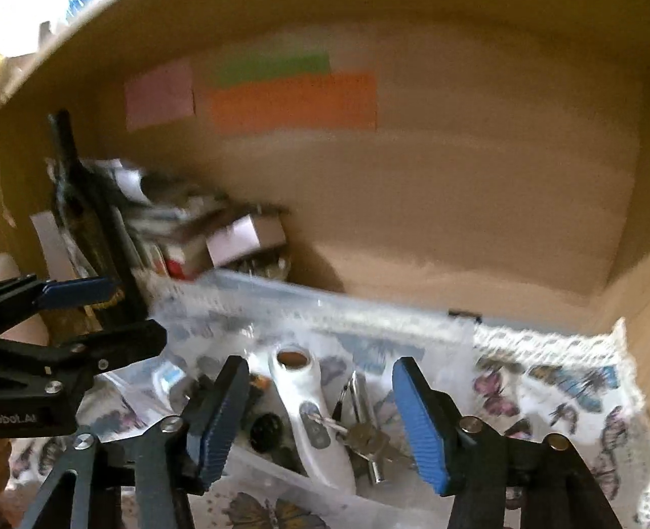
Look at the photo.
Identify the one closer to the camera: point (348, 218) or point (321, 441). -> point (321, 441)
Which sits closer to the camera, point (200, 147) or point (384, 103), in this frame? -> point (384, 103)
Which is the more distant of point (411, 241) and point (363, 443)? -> point (411, 241)
